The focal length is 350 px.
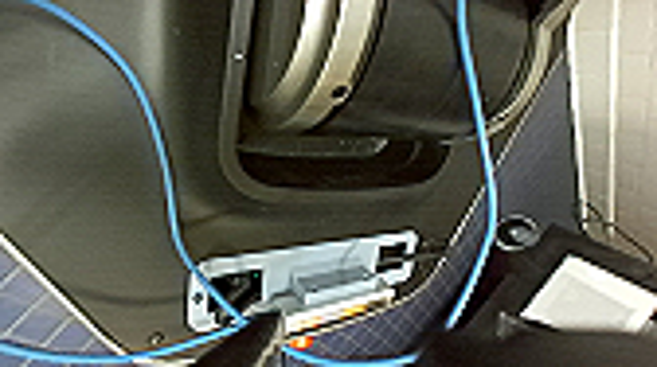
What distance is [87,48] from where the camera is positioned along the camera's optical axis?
0.547 feet

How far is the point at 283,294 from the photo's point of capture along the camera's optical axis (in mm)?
267

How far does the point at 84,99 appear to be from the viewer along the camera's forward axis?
0.562ft

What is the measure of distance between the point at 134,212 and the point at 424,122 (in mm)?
176

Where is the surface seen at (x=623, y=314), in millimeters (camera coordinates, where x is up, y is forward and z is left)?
(-296, 849, -732)

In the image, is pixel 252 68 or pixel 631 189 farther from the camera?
pixel 631 189

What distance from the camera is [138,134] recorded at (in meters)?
0.190

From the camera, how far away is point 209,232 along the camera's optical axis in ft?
0.737

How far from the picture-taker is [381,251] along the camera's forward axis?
1.066 ft

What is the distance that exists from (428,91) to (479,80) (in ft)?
0.121

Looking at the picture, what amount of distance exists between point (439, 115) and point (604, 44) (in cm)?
109.7

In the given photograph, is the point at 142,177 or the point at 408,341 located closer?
the point at 142,177

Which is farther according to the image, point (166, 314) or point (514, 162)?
point (514, 162)

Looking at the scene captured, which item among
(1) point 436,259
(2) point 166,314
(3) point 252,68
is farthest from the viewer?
(1) point 436,259

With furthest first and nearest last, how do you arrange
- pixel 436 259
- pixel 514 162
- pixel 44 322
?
1. pixel 514 162
2. pixel 44 322
3. pixel 436 259

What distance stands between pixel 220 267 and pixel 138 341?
66 mm

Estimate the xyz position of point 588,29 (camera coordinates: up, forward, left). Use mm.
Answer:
(456, 963, -733)

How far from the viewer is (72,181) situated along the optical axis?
17.7 cm

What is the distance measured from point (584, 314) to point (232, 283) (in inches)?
39.38

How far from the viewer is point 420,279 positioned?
0.372 meters

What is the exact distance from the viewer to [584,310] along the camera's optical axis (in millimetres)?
889

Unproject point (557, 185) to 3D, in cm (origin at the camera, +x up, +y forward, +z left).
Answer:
(3.1, 134.1, -89.8)

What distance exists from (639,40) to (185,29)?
1183mm
